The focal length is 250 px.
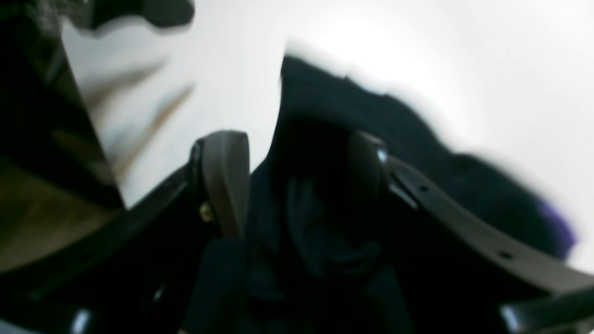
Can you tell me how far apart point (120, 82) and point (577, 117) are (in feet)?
1.475

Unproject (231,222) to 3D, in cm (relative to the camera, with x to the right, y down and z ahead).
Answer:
(-2.3, 2.0, 9.0)

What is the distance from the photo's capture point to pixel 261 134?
24.2 centimetres

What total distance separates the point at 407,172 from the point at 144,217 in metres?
0.078

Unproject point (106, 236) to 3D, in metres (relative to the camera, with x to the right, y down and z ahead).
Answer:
(-0.045, 0.016, 0.059)

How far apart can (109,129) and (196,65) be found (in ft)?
0.366

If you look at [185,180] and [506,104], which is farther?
[506,104]

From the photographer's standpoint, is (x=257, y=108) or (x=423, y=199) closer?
(x=423, y=199)

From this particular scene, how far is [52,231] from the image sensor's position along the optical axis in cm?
107.5

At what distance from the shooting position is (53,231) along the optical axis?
107.5cm

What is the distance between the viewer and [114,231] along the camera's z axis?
6.1cm

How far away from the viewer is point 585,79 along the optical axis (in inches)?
9.12

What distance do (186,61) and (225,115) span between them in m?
0.089

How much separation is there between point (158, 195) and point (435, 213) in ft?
0.255

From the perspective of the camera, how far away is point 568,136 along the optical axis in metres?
0.215

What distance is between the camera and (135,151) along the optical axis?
0.810 ft

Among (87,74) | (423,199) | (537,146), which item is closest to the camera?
(423,199)

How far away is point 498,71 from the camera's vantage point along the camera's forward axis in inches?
9.54

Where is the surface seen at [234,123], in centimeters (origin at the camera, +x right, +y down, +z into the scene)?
(-6.1, -4.3, 24.9)

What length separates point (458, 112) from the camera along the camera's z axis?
9.12 inches

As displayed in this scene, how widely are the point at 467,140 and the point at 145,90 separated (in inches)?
12.71

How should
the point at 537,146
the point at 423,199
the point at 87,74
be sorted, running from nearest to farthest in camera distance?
the point at 423,199
the point at 537,146
the point at 87,74

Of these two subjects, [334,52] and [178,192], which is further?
[334,52]
